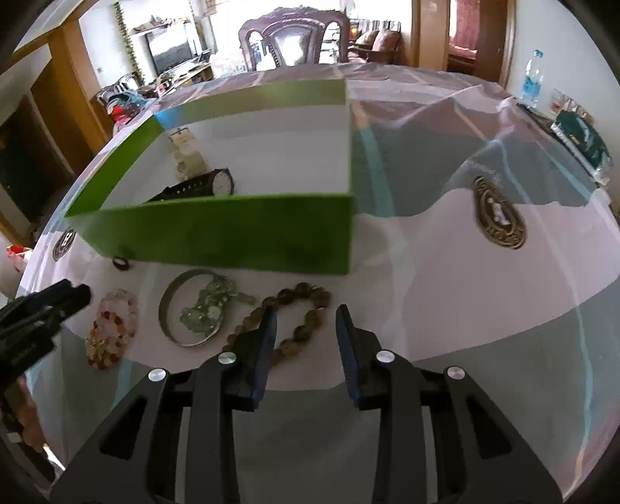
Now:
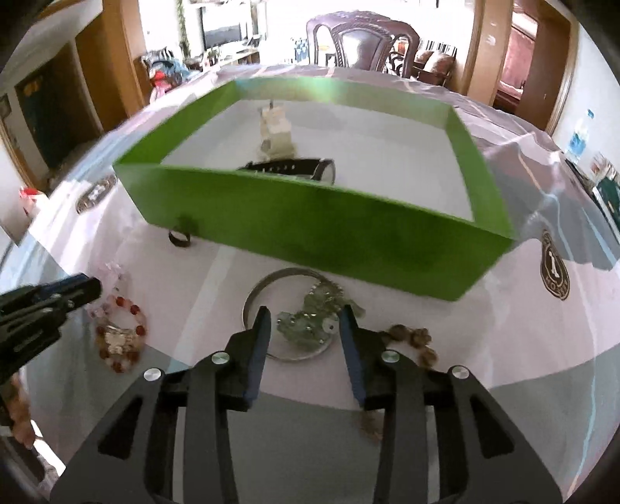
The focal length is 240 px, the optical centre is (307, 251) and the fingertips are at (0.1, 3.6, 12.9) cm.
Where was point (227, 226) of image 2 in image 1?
[151, 247]
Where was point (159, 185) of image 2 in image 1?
[100, 226]
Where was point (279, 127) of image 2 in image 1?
[189, 148]
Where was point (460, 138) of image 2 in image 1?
[347, 110]
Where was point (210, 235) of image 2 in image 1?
[143, 257]
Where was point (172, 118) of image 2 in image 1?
[104, 164]
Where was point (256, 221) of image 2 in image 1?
[170, 239]
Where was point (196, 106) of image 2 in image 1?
[124, 147]
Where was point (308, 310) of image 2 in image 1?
[200, 302]
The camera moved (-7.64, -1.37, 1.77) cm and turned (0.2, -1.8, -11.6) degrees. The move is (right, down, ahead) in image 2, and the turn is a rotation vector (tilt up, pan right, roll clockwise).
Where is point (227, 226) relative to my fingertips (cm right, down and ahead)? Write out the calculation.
In image 1: (151, 247)
Lens distortion: too large to triangulate
Depth by eye ≈ 15.4 cm
Right of the camera ≈ -5.3 cm
Down from the camera ≈ -1.7 cm
Offset = (right, down, depth) - fingertips = (-5.3, -1.7, 15.4) - (0.1, 3.6, 12.9) = (-5.4, -5.3, 2.5) cm
Is that point where the fingertips would close? no
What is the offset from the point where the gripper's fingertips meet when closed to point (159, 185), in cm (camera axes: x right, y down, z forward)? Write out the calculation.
In image 1: (100, 226)
Lens distortion: too large to triangulate
Depth by eye ≈ 13.8 cm
Right of the camera ≈ -10.2 cm
Down from the camera ≈ -4.6 cm
Offset = (right, down, depth) - fingertips = (-10.2, -4.6, 13.8) - (0.1, 3.6, 12.9) = (-10.3, -8.2, 0.9) cm
Is that point where the fingertips would close? no
